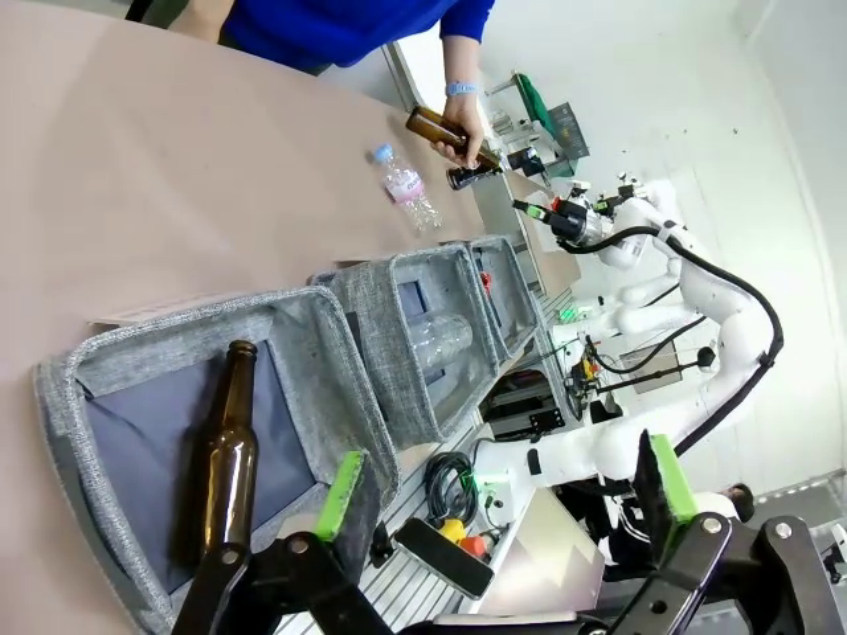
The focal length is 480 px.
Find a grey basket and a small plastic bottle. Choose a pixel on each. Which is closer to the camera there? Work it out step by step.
Grey basket: at (315, 410), depth ≈ 48.1 cm
Small plastic bottle: at (404, 184), depth ≈ 76.1 cm
Depths: 48.1 < 76.1
Answer: grey basket
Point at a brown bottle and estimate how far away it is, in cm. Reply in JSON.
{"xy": [230, 437], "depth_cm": 34.7}
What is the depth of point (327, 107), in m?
0.686
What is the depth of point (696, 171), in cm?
295.8
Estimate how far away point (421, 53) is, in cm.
119.1
